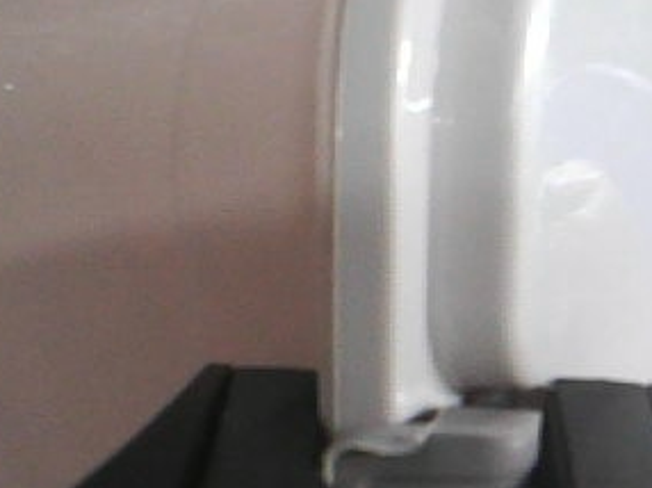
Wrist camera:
The spot at (393,76) is at a depth of 11 centimetres.
Measured in 3D, the distance from the spot at (525,80) to the spot at (329,329) is 3 centimetres.
The spot at (290,28) and the spot at (390,324) are 3 centimetres apart.
The spot at (290,28) lies at roughly 12 centimetres from the camera.
